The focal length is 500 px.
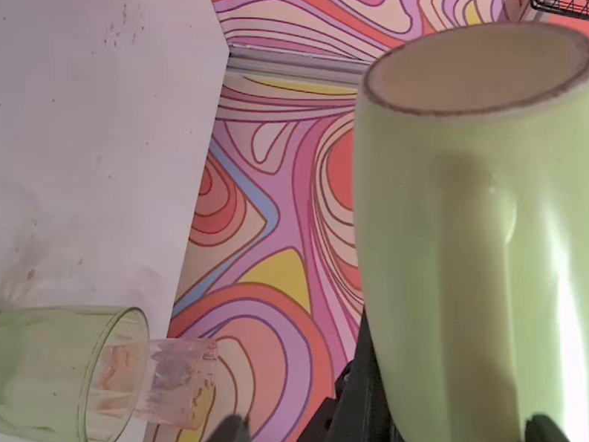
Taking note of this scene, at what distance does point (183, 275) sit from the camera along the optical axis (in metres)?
0.80

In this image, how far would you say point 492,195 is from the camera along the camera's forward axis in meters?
0.09

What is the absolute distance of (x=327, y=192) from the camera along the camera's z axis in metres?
0.80

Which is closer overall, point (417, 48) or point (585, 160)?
point (585, 160)

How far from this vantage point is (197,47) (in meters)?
0.67

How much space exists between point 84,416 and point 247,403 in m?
0.43

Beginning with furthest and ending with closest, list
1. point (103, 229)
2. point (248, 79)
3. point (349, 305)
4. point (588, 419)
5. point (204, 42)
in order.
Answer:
point (248, 79) → point (349, 305) → point (204, 42) → point (103, 229) → point (588, 419)

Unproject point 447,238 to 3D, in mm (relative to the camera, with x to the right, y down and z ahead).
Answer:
(30, 3, 93)

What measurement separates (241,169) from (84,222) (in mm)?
378

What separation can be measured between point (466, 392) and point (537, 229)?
0.03 metres

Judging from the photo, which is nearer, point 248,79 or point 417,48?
point 417,48

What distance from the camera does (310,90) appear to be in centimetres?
85.3

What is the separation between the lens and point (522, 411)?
10.8 cm

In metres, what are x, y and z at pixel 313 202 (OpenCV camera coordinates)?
(0.035, -0.030, 0.799)

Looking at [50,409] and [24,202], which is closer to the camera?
[50,409]

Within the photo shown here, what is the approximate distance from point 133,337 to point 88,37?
0.23 metres

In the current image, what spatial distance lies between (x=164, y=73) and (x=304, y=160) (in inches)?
11.61

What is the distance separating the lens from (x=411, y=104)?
0.334 feet

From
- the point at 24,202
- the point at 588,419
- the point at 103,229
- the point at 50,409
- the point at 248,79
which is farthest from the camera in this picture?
the point at 248,79

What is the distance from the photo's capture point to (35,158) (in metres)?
0.40

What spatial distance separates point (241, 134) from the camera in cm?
84.5

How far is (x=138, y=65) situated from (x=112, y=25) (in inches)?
2.46

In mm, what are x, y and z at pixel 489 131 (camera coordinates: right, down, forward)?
(38, -16, 90)
